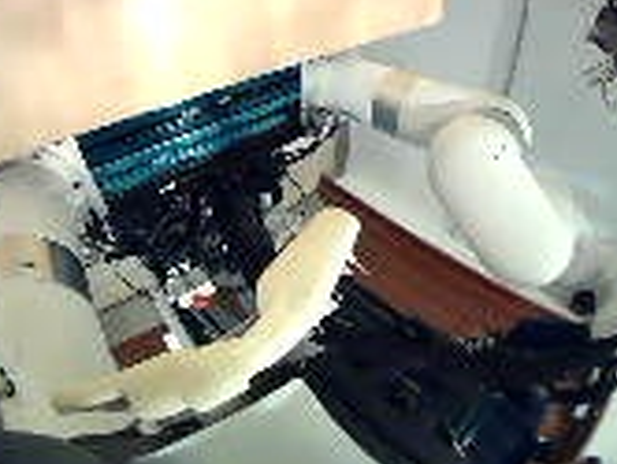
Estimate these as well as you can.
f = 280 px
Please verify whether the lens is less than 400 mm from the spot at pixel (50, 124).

Yes

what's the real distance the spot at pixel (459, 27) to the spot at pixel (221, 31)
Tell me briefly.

Around 1094 mm, point to point.

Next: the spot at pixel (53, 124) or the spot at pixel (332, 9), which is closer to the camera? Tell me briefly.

Should be the spot at pixel (53, 124).

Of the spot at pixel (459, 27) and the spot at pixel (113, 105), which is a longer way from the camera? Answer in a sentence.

It's the spot at pixel (459, 27).

